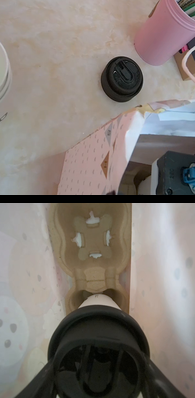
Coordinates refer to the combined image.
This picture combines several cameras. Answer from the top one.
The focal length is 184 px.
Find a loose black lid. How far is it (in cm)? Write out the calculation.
Pixel: (122, 79)
Endpoints: (104, 92), (138, 65)
Apparent span = sqrt((138 - 104)^2 + (92 - 65)^2) = 43 px
Real span: about 9.1 cm
Depth = focal length * real span / apparent span = 184 * 9.1 / 43 = 38.9 cm
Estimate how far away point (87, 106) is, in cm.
37.8
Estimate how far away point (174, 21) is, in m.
0.36
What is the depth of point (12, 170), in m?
0.29
